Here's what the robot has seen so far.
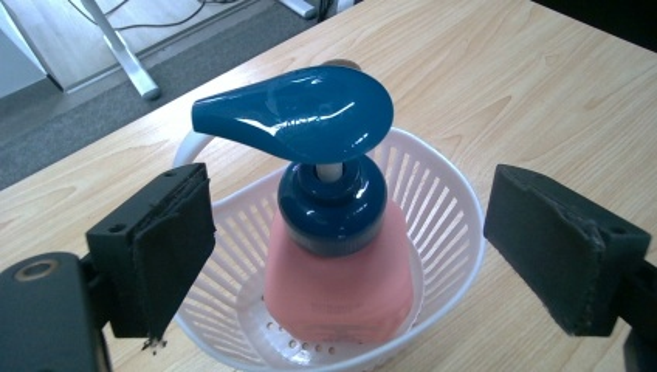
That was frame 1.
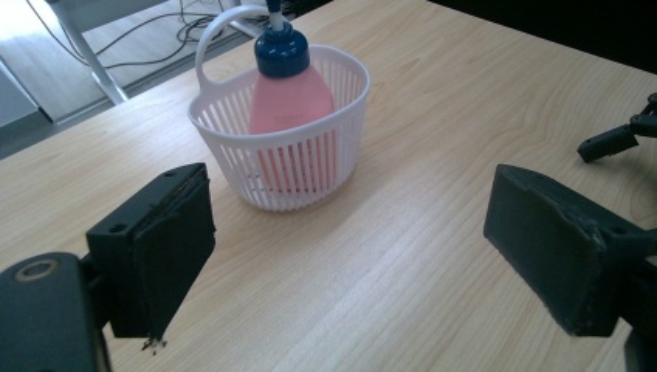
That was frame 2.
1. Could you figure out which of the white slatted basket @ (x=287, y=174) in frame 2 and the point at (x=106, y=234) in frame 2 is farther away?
white slatted basket @ (x=287, y=174) in frame 2
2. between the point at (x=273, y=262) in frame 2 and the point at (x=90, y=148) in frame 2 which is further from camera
point at (x=90, y=148) in frame 2
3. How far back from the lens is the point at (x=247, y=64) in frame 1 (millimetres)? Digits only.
362
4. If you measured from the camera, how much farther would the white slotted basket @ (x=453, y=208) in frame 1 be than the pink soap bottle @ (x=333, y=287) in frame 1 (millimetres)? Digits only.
39
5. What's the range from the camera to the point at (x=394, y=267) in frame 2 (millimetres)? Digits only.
263
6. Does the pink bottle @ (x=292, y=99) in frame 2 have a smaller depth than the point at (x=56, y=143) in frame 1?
yep
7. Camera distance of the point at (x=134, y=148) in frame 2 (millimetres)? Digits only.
367
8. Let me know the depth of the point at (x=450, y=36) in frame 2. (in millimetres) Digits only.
475
